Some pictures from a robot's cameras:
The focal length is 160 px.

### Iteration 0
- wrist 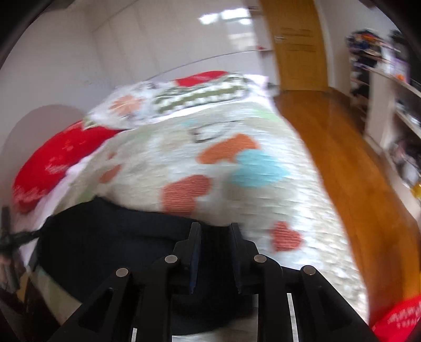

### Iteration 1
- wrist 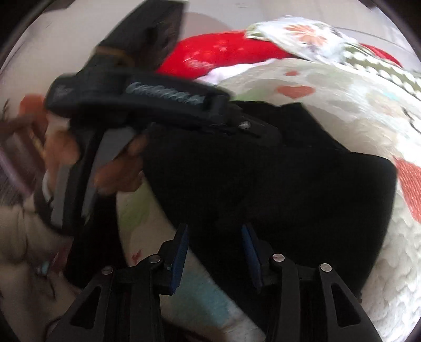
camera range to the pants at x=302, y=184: 131 mm
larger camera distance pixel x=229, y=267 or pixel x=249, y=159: pixel x=249, y=159
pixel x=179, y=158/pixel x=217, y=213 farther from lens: pixel x=179, y=158
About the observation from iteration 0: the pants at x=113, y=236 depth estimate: 219 mm
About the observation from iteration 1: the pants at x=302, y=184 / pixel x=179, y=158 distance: 162 mm
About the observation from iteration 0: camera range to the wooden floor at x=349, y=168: 824 mm
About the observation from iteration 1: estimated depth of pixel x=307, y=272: 66 mm
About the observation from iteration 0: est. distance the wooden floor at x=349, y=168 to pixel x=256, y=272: 1220 mm
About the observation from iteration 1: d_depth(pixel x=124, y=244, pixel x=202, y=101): 119 mm
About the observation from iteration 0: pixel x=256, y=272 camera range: 72 mm
